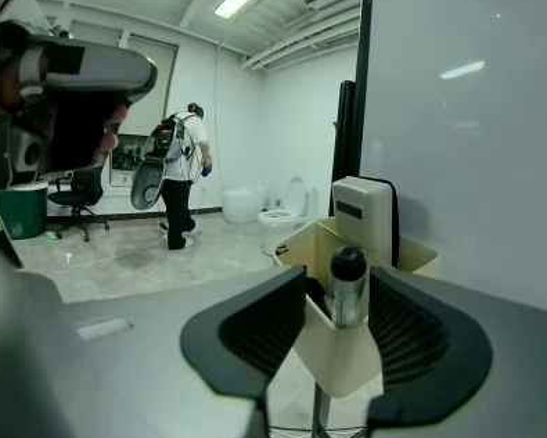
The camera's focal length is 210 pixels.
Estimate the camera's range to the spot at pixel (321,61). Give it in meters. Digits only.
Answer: 2.20
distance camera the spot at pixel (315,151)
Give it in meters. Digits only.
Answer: 2.60
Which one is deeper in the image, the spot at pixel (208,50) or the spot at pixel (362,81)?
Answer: spot at pixel (208,50)
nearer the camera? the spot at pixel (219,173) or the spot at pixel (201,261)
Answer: spot at pixel (201,261)
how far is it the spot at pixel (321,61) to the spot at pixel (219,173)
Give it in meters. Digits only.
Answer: 2.35
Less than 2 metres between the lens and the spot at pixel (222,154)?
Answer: Nope
